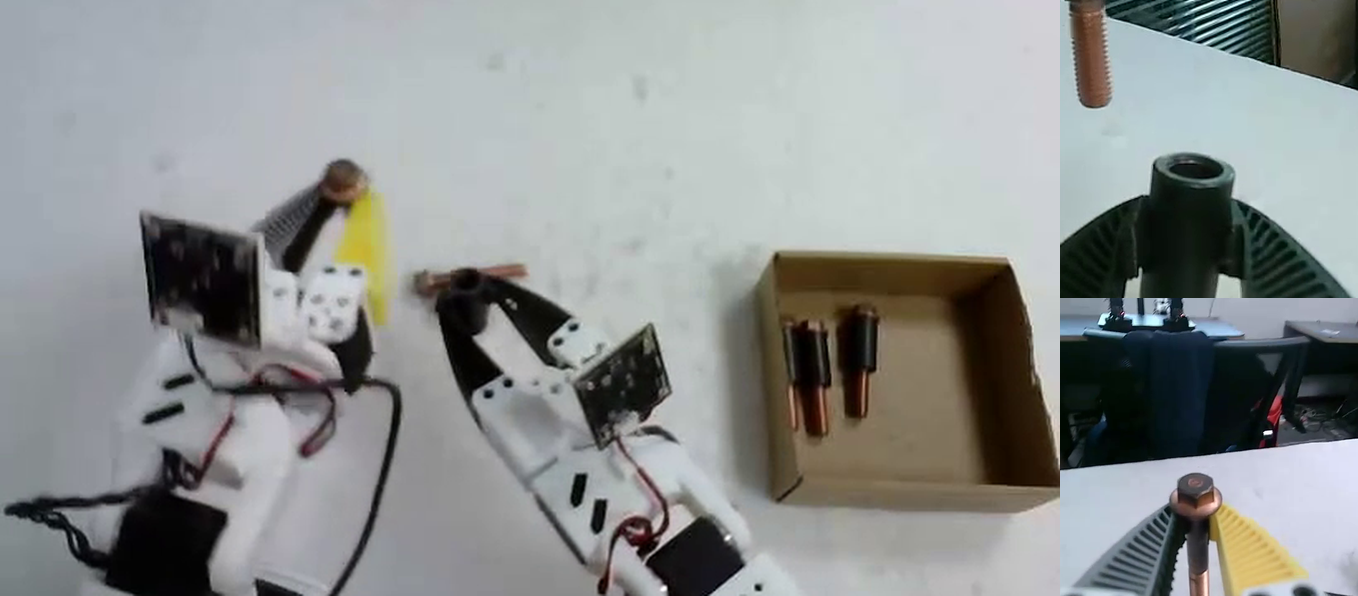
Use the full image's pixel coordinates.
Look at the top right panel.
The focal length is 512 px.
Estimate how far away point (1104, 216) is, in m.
0.119
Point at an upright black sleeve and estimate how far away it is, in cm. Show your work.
Pixel: (1186, 237)
Edge pixels: (1141, 229), (1230, 247)
Size in the image = √((1230 − 1141)² + (247 − 229)²) = 91 px
True size ≈ 2.2 cm
Distance from the camera = focal length × true size / size in the image = 512 × 2.2 / 91 = 12.4 cm
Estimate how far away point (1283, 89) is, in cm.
51.4
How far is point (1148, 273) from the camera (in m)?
0.125
